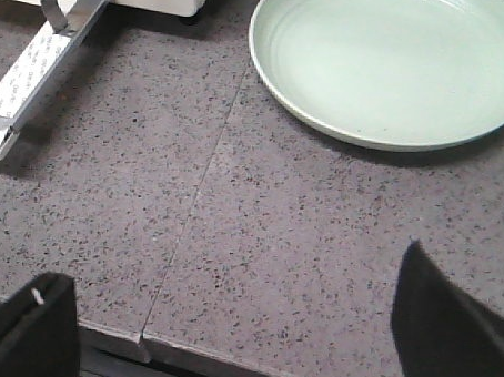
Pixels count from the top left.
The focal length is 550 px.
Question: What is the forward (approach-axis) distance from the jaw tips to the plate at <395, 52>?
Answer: 31.1 centimetres

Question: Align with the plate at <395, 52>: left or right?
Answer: right

